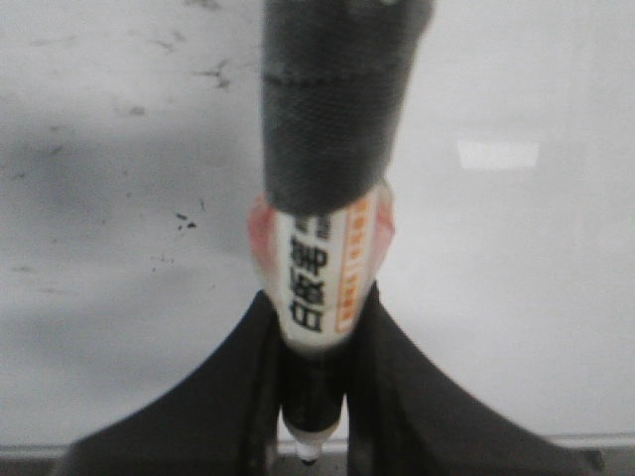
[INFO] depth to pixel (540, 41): 12cm.
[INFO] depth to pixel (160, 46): 12cm.
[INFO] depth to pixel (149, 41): 12cm.
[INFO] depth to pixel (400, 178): 14cm.
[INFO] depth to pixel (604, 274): 17cm.
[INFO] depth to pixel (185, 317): 18cm.
